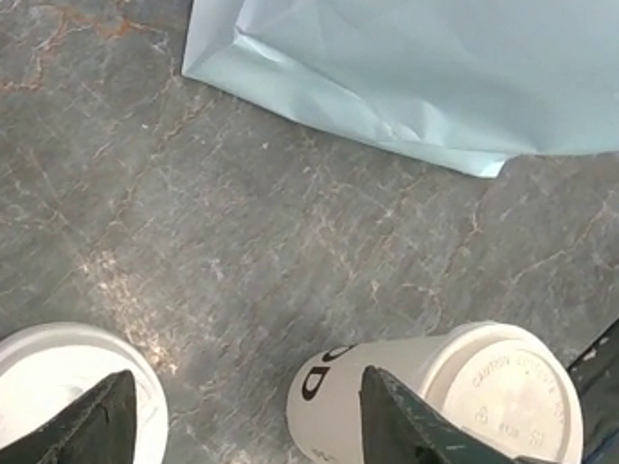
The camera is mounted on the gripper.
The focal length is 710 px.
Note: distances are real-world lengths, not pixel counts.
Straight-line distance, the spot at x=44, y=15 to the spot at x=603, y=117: 23.0 centimetres.
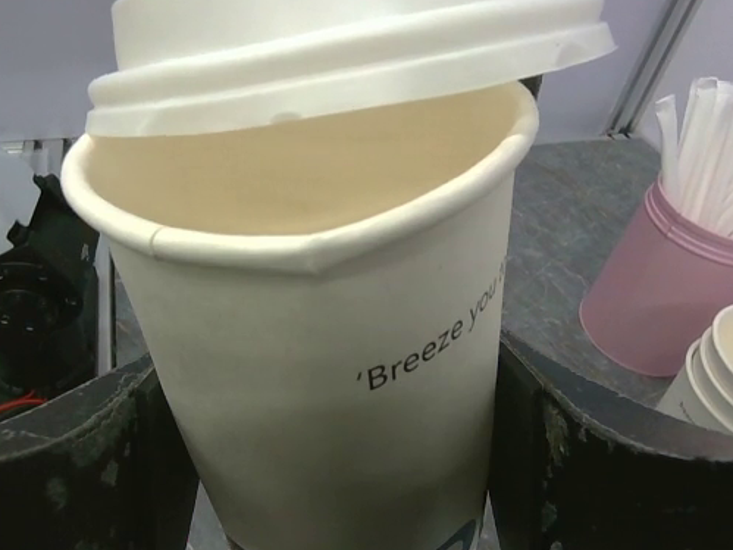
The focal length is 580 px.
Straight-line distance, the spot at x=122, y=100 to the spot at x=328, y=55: 3.1 centimetres.
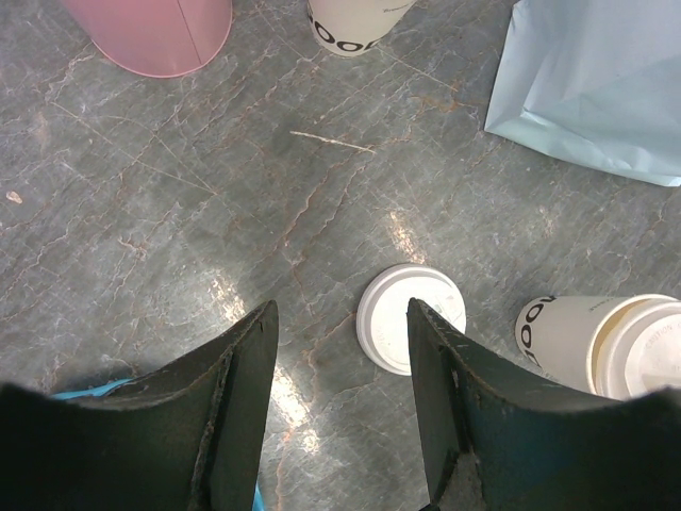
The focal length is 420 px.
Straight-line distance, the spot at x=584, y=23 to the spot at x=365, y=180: 17.5 centimetres.
